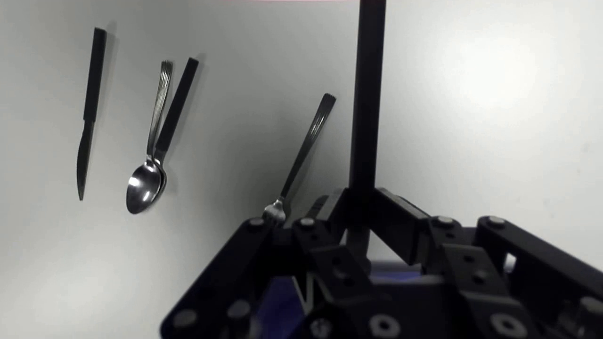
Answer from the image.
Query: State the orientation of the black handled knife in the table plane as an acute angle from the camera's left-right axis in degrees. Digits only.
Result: 73
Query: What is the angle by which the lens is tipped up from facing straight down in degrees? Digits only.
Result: 15
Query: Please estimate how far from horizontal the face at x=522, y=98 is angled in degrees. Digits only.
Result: 0
